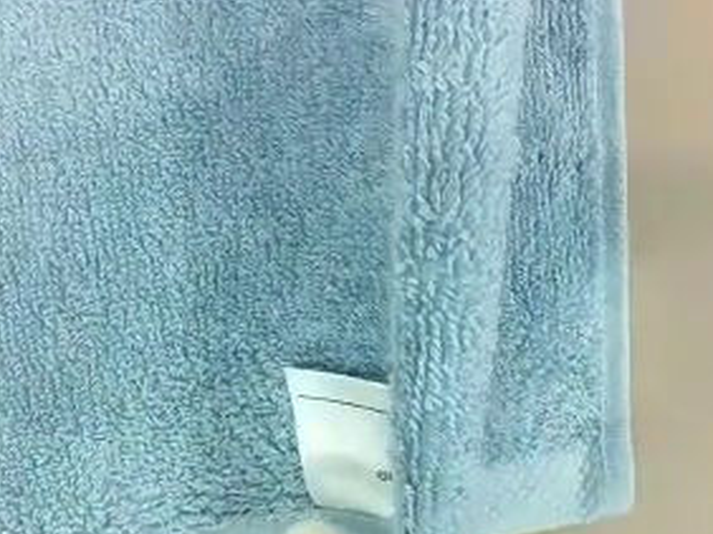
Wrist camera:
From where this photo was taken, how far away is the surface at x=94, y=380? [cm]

Around 17.3 centimetres

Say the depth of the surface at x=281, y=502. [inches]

Around 7.2 inches

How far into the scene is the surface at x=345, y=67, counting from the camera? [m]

Around 0.168 metres

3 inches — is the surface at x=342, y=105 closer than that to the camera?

No

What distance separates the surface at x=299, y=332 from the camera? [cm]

Around 17.7 centimetres

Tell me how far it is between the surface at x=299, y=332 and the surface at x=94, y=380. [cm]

Around 4.1 centimetres

